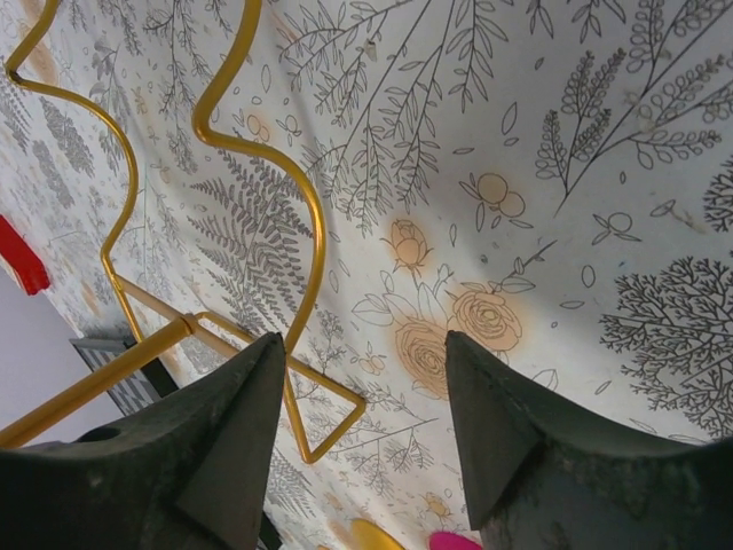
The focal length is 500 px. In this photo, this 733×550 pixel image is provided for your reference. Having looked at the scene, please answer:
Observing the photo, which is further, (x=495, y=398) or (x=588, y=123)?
(x=588, y=123)

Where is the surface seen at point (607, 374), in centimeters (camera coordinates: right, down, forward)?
(7.6, 3.1, 15.6)

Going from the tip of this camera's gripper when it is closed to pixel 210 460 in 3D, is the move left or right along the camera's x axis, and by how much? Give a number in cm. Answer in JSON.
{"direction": "left", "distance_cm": 2.4}

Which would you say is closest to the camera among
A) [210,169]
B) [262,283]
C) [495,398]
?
[495,398]

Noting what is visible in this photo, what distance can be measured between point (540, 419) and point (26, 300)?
1011mm

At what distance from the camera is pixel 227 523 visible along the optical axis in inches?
3.45

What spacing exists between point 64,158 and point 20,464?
418 mm

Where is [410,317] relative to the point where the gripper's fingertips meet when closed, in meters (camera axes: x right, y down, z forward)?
(0.019, -0.002, 0.058)

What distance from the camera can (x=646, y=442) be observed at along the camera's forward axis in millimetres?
66

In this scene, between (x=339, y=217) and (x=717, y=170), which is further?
(x=339, y=217)

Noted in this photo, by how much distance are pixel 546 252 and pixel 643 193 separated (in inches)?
1.30

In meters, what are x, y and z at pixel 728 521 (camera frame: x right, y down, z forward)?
(0.027, 0.019, 0.037)

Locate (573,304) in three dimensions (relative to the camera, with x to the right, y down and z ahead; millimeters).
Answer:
(63, 9, 151)

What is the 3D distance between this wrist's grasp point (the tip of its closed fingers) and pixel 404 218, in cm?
5.2

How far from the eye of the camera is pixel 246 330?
12.84 inches

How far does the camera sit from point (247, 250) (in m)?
0.268

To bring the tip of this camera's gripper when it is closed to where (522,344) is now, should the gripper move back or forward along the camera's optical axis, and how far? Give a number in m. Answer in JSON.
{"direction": "forward", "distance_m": 0.024}

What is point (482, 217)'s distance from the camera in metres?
0.156

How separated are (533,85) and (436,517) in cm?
24.9

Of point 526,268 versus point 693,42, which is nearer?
point 693,42

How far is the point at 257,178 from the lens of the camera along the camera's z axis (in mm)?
226

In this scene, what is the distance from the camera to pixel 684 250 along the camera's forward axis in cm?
12.1

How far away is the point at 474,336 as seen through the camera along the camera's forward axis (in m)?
0.187

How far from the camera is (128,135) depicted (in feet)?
0.953

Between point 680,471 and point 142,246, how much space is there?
388 millimetres

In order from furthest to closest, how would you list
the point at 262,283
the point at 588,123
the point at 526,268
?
1. the point at 262,283
2. the point at 526,268
3. the point at 588,123

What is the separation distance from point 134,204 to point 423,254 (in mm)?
240
